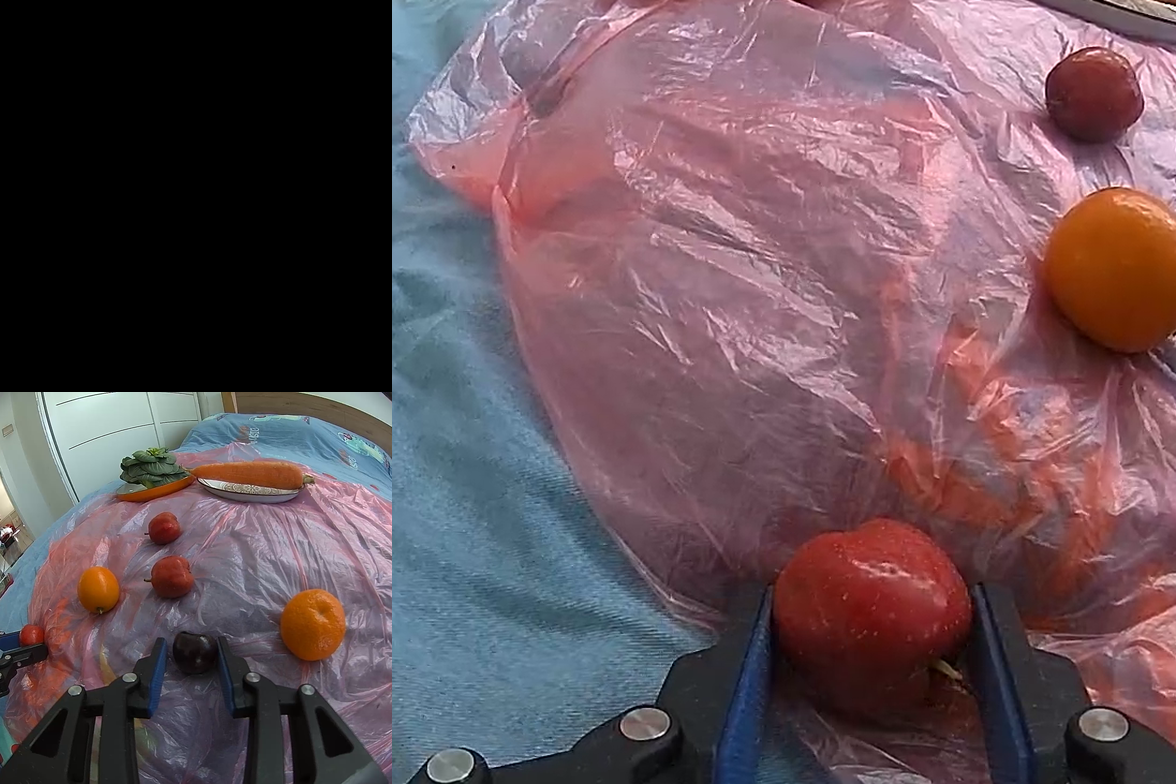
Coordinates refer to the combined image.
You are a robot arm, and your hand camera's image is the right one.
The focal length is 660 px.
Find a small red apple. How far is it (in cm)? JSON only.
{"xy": [871, 605], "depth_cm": 10.1}
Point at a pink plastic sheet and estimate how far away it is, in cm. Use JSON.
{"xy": [780, 265], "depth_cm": 14.2}
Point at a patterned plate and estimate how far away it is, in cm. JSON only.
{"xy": [1100, 7], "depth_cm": 26.4}
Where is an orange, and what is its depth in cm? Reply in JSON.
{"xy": [1125, 265], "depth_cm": 14.0}
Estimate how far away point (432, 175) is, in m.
0.16
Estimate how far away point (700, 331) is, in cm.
13.2
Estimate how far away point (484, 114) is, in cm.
17.9
